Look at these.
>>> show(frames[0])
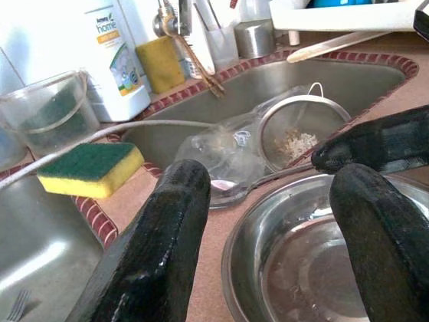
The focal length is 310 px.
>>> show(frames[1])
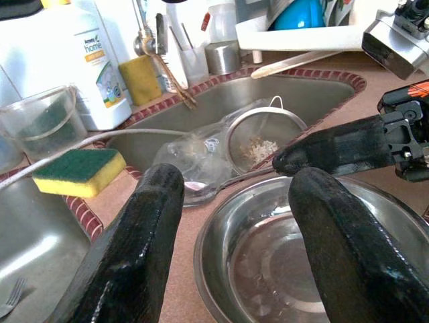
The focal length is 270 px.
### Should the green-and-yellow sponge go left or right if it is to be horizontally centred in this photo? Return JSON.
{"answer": "right"}

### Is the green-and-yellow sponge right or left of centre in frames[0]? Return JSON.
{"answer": "left"}

